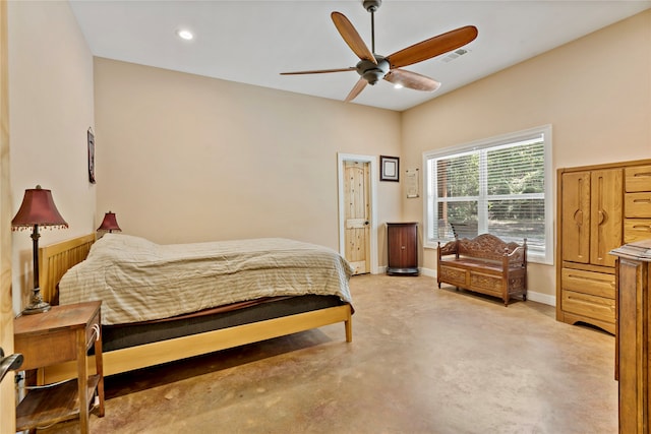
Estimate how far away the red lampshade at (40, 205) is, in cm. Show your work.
Endpoints: (11, 223), (68, 223)
Physical size: about 28.7 cm
Size in pixels = 68 - 11 = 57 px
Focal length: about 300 px
Distance = focal length * physical size / size in pixels = 300 * 28.7 / 57 = 151.1 cm
